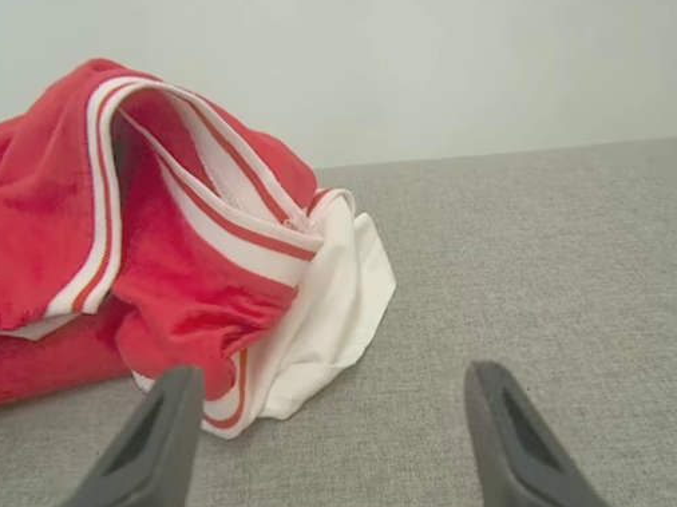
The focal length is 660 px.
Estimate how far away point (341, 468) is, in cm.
20.6
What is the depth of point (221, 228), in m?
0.207
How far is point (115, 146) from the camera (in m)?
0.206
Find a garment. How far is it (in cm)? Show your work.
Pixel: (102, 237)
Edges: (98, 380), (125, 67)
Apparent span = √((125 − 98)² + (380 − 67)²) = 314 px
True span ≈ 10.9 cm
Depth = focal length × true span ÷ apparent span = 660 × 10.9 ÷ 314 = 22.9 cm
